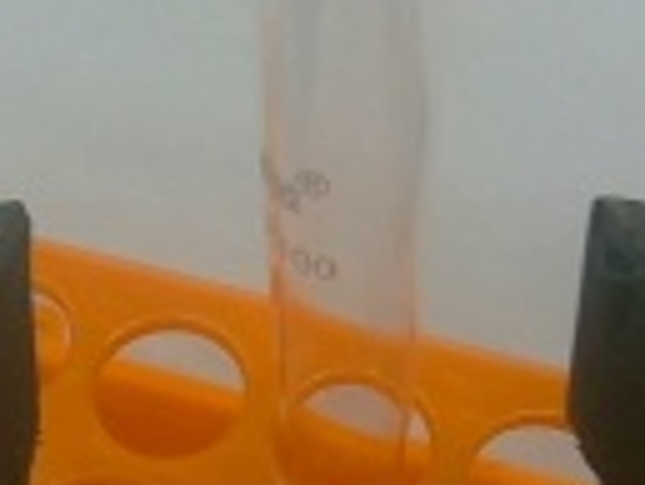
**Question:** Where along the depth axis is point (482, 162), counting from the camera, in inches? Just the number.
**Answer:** 8.5

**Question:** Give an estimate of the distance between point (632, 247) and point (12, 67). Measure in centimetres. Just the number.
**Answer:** 16.8

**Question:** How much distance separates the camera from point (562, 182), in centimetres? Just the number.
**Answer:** 21.4

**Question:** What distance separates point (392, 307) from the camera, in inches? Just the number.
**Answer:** 4.0

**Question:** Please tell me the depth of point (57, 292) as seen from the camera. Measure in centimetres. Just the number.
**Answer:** 13.6

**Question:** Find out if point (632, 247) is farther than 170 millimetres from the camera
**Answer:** no

